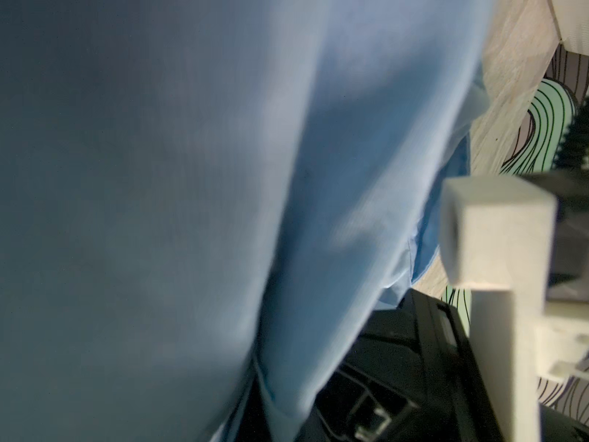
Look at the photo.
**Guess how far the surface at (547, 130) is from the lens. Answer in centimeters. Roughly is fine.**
50 centimeters

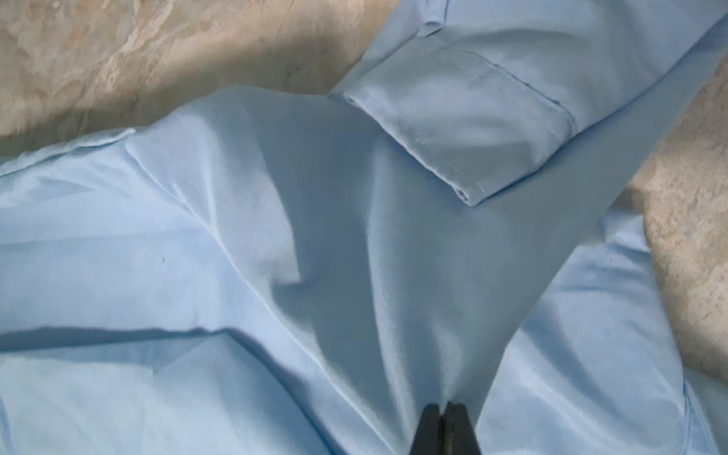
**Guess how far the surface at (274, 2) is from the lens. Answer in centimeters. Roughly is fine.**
27 centimeters

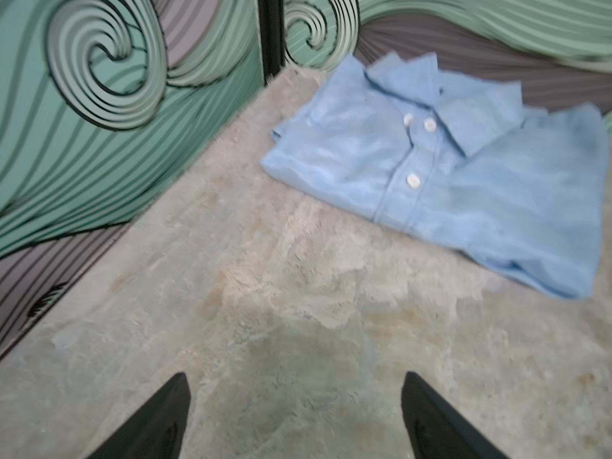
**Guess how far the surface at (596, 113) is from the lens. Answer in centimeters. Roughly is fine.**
25 centimeters

